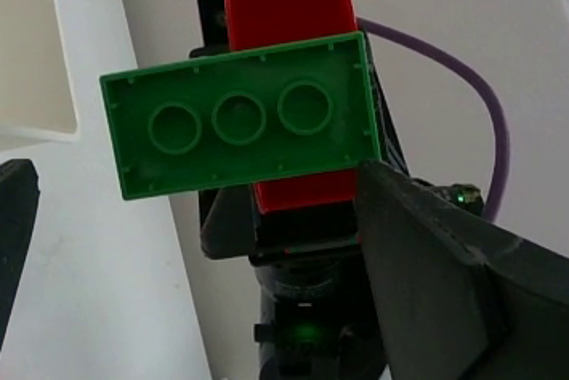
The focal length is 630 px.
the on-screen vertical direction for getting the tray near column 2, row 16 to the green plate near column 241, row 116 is down
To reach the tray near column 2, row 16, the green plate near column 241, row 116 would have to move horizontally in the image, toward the left.
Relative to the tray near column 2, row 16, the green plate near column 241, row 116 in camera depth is closer.
